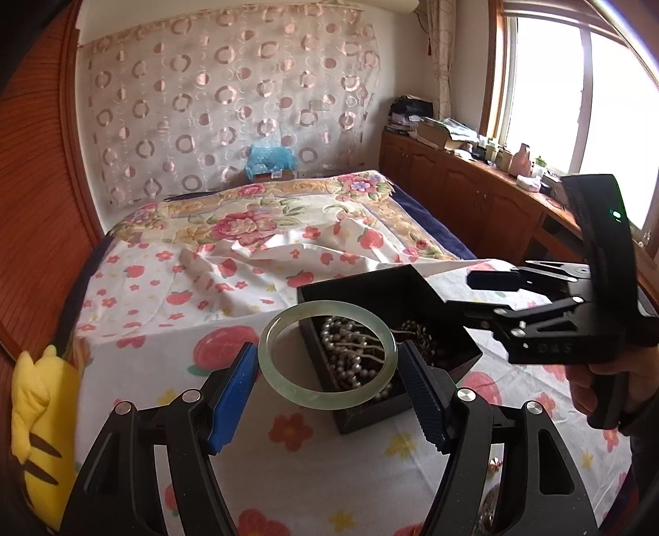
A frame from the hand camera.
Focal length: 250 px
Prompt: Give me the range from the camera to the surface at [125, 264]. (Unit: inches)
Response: about 25.8 in

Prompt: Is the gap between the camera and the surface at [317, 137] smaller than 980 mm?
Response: no

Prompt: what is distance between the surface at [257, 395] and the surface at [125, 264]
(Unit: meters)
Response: about 0.789 m

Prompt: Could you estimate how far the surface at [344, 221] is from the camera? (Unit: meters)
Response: about 0.811 m

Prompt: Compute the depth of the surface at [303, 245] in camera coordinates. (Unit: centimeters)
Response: about 75.3 cm

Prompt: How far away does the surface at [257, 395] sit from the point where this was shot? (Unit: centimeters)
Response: about 20.1 cm

